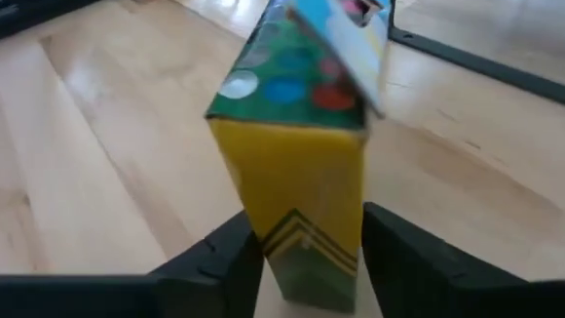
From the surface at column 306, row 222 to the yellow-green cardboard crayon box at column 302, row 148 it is 1.0 in.
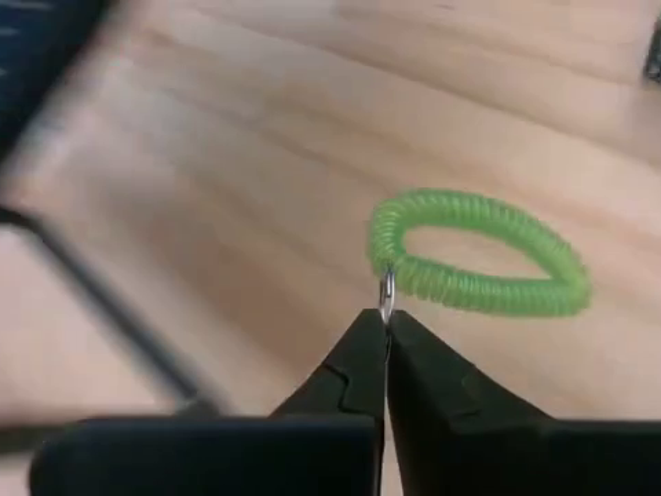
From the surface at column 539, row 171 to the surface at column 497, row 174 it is 0.6 in.
